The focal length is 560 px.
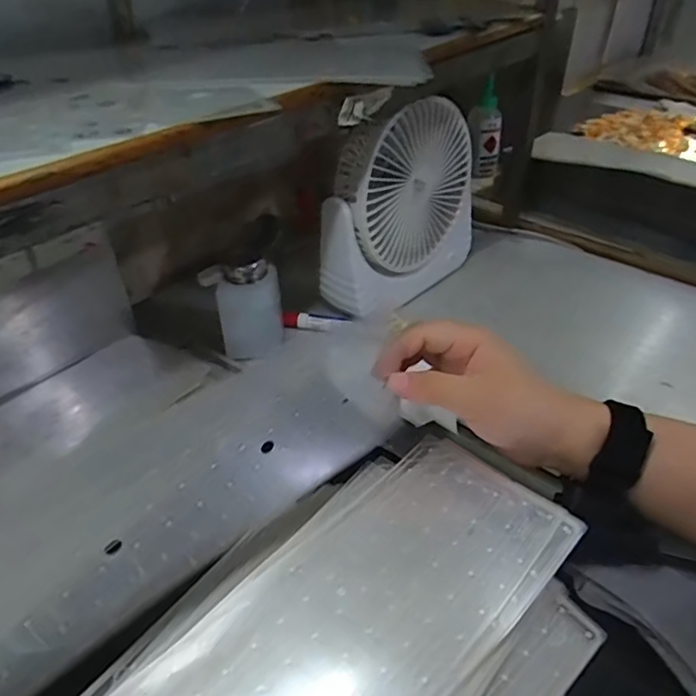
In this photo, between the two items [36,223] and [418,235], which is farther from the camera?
[418,235]

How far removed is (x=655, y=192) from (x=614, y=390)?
0.312 meters

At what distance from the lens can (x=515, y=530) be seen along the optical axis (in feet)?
1.138

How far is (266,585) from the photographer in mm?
330

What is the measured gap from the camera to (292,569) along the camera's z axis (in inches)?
13.33

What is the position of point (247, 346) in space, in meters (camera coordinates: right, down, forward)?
(-0.095, -0.001, 0.537)

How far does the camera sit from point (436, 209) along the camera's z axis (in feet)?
1.940

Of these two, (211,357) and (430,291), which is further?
(430,291)

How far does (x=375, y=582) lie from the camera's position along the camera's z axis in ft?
1.096

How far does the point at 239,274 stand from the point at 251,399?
0.116m

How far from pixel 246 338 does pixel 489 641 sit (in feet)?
1.088

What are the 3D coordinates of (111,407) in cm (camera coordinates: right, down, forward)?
(-18.6, 4.7, 44.3)

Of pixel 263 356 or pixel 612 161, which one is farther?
pixel 612 161

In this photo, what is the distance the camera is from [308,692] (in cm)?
28.5

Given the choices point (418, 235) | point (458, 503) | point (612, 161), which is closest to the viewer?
point (458, 503)

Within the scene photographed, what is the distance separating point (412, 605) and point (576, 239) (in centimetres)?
57.1

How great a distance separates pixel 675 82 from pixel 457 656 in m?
1.584

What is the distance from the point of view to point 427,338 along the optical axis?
1.210 ft

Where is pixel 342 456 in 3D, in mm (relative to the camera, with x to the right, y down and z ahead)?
(-4, 84, 436)

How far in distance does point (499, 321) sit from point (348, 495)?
1.002ft

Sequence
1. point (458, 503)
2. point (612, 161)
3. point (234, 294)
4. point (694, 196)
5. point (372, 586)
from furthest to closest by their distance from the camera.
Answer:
point (612, 161)
point (694, 196)
point (234, 294)
point (458, 503)
point (372, 586)

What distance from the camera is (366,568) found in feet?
1.114

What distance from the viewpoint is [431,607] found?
324 mm
